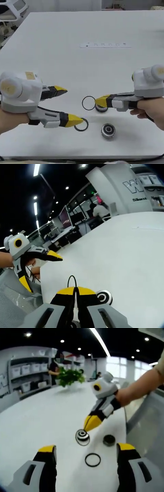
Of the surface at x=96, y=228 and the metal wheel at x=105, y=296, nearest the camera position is the metal wheel at x=105, y=296.
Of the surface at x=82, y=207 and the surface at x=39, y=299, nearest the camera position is the surface at x=39, y=299.
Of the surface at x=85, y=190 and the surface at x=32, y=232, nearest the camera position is the surface at x=85, y=190.
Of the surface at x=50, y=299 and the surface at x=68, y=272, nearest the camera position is the surface at x=50, y=299.
